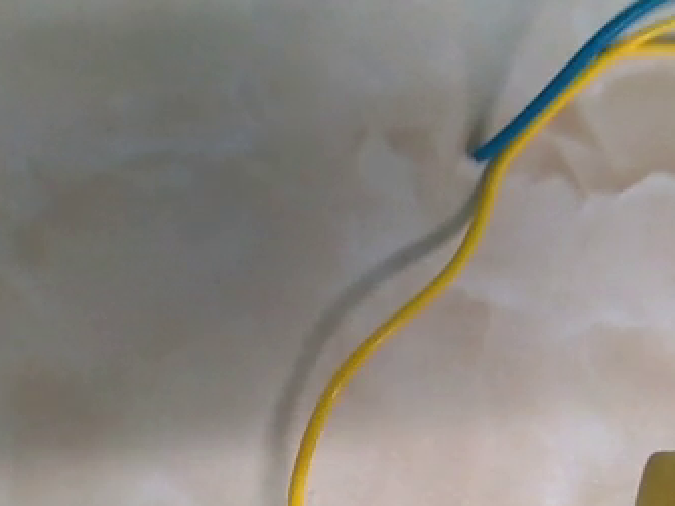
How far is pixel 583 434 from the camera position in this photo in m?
0.171

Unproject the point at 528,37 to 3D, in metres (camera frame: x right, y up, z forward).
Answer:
(0.042, 0.047, 0.172)

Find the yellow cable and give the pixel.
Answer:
(365, 353)

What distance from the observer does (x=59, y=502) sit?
0.475ft

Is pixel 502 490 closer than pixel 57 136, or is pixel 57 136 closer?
pixel 57 136

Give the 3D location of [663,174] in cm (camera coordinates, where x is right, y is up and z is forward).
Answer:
(7.3, 1.8, 17.9)

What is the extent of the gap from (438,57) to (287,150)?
3.9cm

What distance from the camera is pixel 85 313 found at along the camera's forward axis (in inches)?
5.78

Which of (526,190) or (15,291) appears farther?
(526,190)

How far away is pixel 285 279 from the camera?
15.6 centimetres

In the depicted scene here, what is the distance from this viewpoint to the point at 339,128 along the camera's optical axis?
0.526 feet

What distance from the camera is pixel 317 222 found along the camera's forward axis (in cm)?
15.8

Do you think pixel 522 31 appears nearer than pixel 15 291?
No

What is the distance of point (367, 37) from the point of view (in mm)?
162

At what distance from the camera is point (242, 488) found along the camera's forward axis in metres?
0.153

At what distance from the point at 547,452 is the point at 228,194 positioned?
0.085m

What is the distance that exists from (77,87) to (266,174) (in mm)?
40
